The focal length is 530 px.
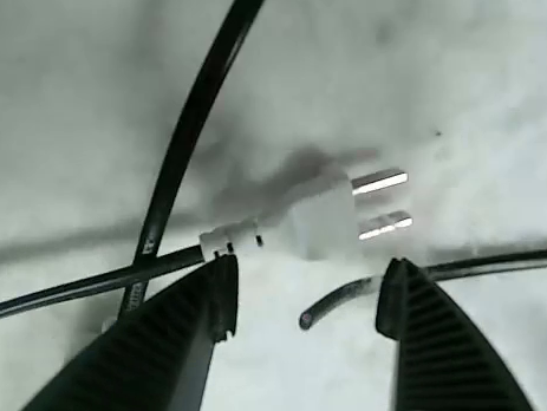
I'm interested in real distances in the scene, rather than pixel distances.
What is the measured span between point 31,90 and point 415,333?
99 mm

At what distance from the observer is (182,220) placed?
5.41 inches

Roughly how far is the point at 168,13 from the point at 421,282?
8.3 cm

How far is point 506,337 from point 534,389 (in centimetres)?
2.5

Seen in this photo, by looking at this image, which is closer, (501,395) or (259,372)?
(501,395)

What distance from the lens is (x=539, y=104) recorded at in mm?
140

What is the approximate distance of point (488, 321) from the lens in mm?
162

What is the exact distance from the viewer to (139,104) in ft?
0.41

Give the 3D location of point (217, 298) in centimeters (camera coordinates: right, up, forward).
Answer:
(-1.3, -2.1, 12.1)

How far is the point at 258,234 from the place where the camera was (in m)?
0.14

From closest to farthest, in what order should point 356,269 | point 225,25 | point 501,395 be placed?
point 501,395 < point 225,25 < point 356,269

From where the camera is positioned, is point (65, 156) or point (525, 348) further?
point (525, 348)

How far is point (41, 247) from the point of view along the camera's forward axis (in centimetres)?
13.5

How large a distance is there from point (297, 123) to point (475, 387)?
0.07m

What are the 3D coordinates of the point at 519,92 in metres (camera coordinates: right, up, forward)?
(0.063, 0.029, 0.138)

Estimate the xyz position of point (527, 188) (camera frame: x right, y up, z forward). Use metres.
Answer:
(0.070, 0.005, 0.148)

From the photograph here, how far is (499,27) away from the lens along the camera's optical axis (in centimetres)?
13.2

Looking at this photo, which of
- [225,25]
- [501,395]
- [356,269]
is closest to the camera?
[501,395]

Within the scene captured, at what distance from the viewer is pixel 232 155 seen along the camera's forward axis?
13.4 centimetres

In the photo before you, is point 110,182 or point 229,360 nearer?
point 110,182

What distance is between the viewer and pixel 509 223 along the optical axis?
0.494 feet

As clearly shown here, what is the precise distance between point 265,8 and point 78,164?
58 millimetres

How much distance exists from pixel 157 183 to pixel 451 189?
3.07 inches
